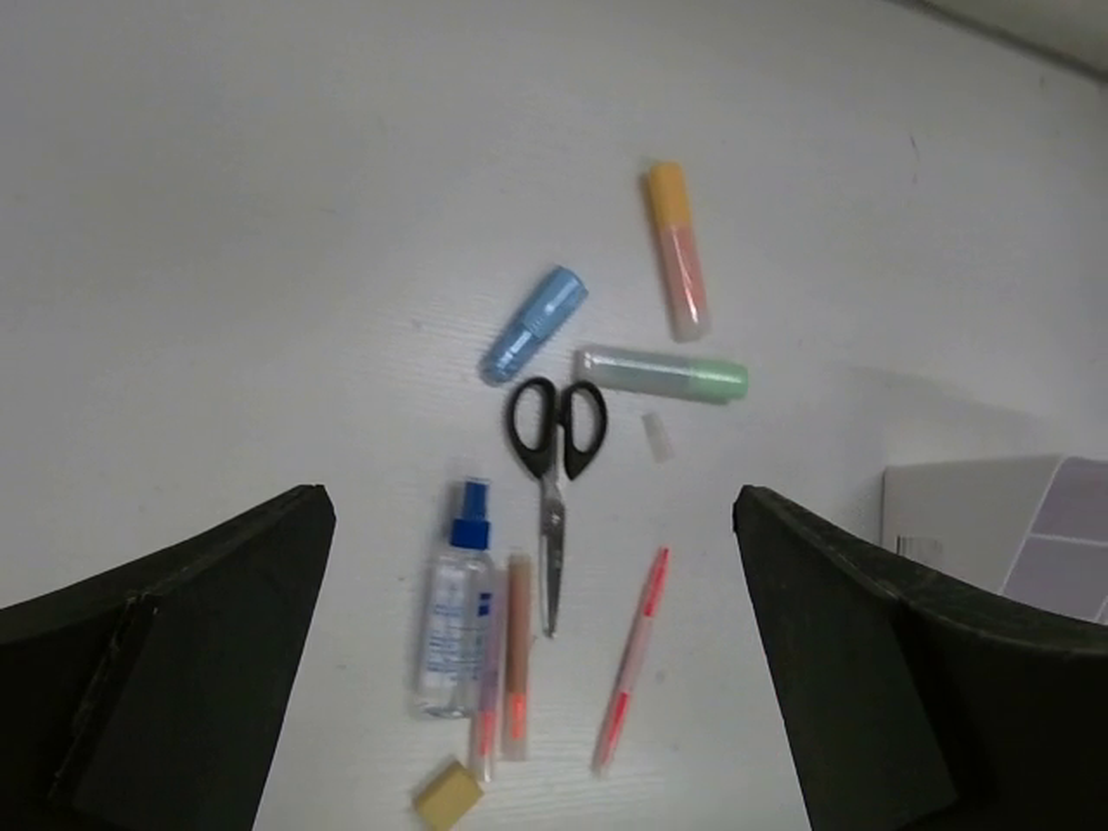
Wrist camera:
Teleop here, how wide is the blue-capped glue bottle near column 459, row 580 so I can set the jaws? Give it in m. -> It measures about 0.037 meters.
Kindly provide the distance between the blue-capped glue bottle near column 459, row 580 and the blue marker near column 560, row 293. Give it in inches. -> ~7.1 inches
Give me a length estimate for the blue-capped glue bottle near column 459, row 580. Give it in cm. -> 13.5 centimeters or so.
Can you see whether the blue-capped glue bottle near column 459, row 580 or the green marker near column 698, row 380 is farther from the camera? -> The green marker is the more distant one.
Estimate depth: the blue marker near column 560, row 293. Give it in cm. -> Close to 41.8 centimeters.
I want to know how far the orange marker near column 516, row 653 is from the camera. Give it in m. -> It's roughly 0.398 meters from the lens.
